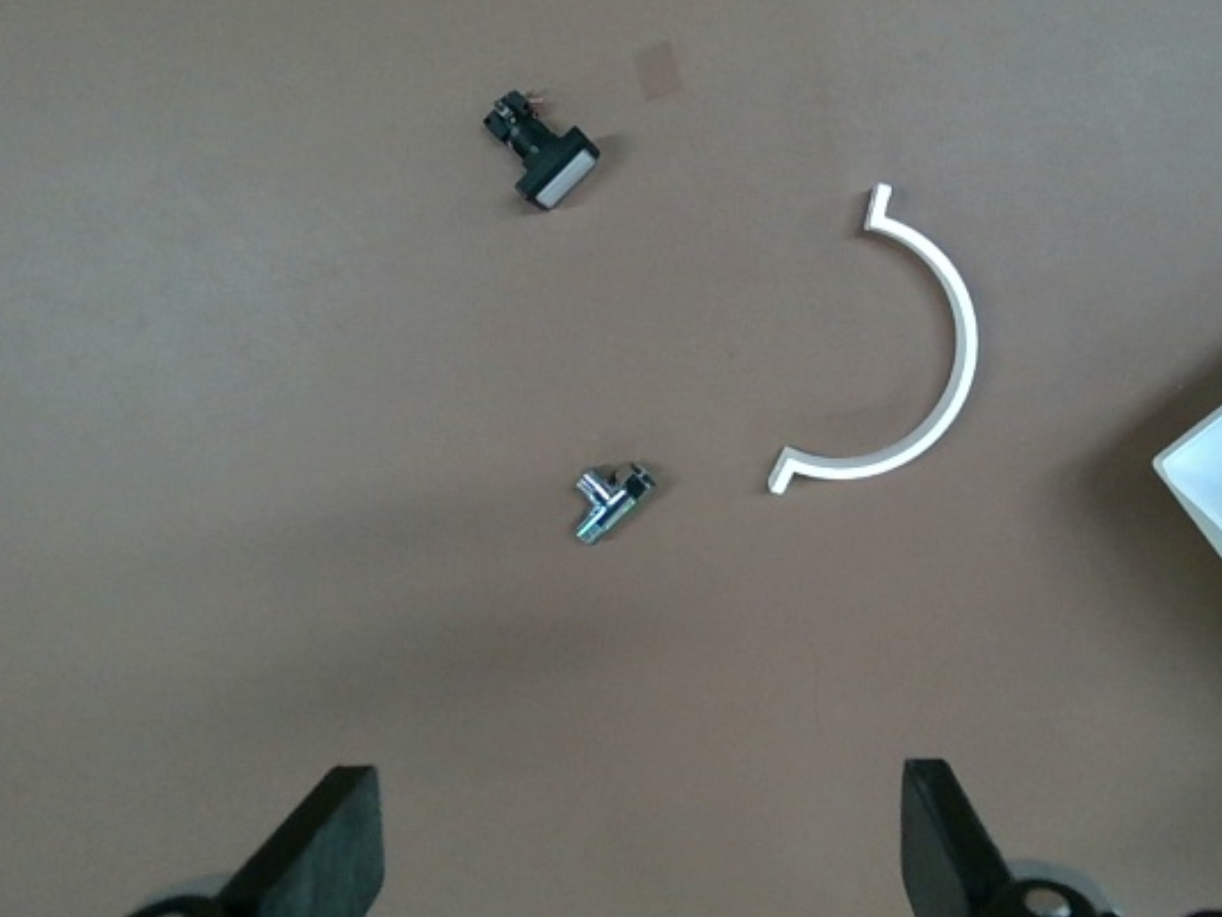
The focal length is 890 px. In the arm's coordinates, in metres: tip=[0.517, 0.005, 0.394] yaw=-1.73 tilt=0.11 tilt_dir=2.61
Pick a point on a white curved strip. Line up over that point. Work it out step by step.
White curved strip: at (967, 331)
Going straight down, the gripper lands at: (711, 424)
Error right in the image ≈ 0.154 m
Error up in the image ≈ 0.055 m
Image right, in the arm's axes = (cos(yaw), sin(yaw)) = (cos(-1.73), sin(-1.73)) = (-0.159, -0.987)
Image up, in the arm's axes = (-sin(yaw), cos(yaw)) = (0.987, -0.159)
Move = error right × image right + error up × image up = 0.154 × (-0.159, -0.987) + 0.055 × (0.987, -0.159) = (0.030, -0.161) m
Goal = tip + move = (0.517, 0.005) + (0.030, -0.161) = (0.547, -0.156) m
Length of the move = √(0.030² + (-0.161)²) = 0.164 m
Lined up to begin with (within 0.02 m)? 0.164 ≥ 0.02, so no
